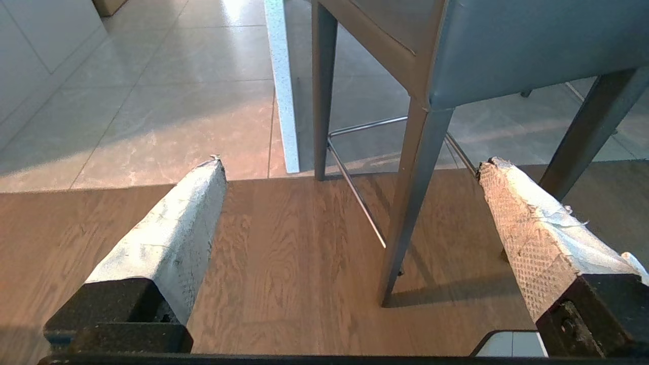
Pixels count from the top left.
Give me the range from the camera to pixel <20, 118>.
About 1177mm.
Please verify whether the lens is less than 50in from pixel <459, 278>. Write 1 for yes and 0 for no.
1
